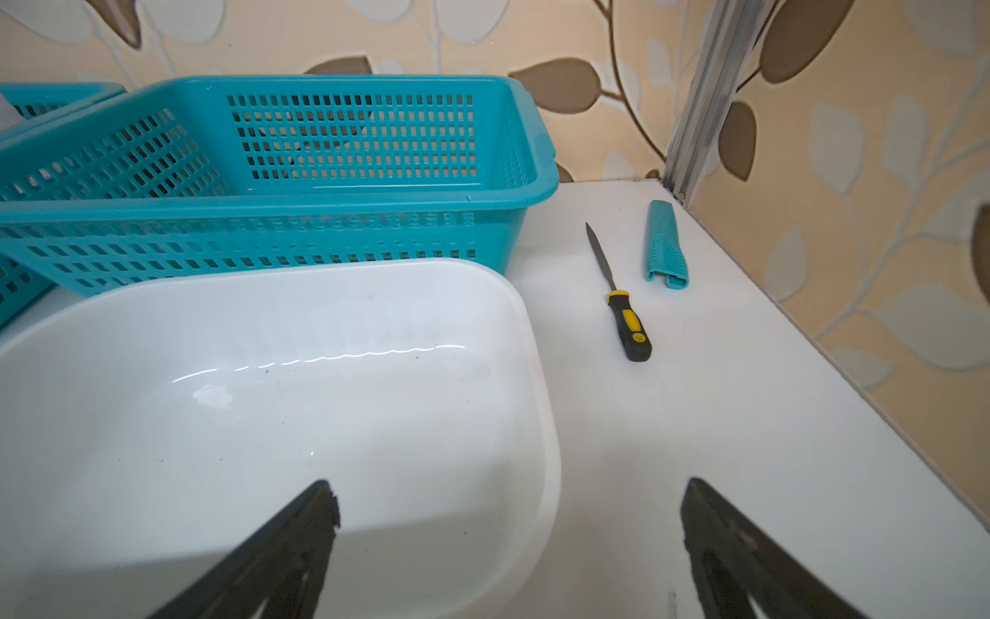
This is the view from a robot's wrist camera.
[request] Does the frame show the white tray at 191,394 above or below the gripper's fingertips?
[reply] In the frame, the white tray at 191,394 is above the gripper's fingertips.
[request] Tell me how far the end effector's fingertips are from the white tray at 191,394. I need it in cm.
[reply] The gap is 22.2 centimetres.
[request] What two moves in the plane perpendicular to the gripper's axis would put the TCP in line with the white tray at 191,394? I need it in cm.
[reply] Shift 19.1 centimetres left and 5.2 centimetres down.
